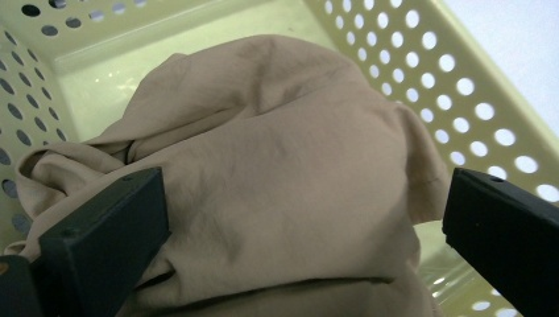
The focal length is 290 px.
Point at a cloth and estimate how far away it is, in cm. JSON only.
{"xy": [299, 161], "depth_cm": 8.7}
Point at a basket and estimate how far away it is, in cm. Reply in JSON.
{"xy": [82, 46], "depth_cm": 20.0}
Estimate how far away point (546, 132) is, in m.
0.121
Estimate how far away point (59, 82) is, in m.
0.195
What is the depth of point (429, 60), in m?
0.154
